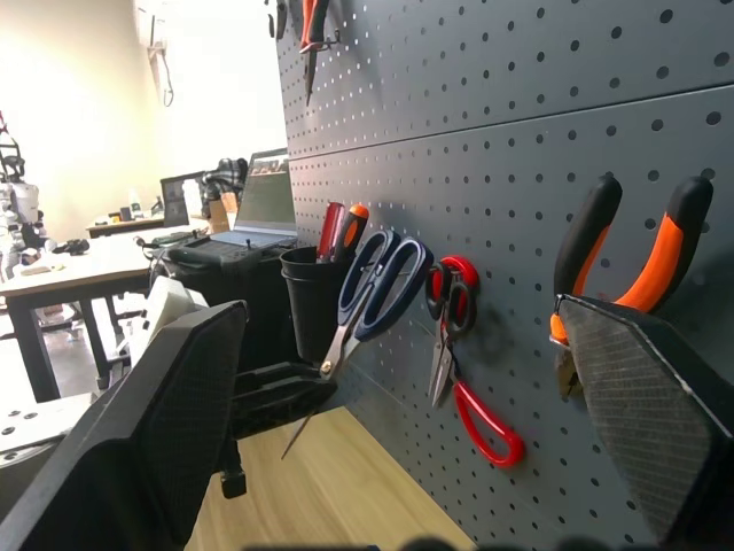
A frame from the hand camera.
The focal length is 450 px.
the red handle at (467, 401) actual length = 7.2 cm
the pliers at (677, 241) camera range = 18.9 cm
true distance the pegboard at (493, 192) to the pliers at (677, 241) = 14.2 cm
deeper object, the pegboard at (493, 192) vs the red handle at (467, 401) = the red handle
